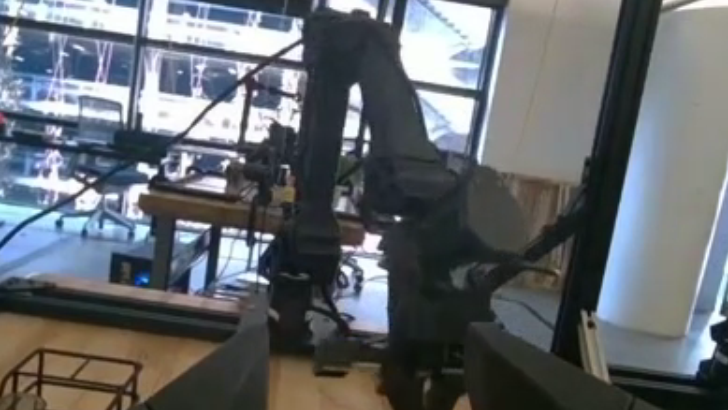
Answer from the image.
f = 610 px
Could you estimate how far point (481, 347) is from the camera (m)? Roughly is fine.
0.1 metres
What's the z-distance of point (687, 276) from the camera (m)? Roughly is fine.
4.2 metres
How far into the scene is point (281, 19), counting from the camera (m)? Roughly is fine.
4.4 metres
Please report the distance between the lens and point (124, 225). Give it in m. Roughly is fine.
4.2 metres
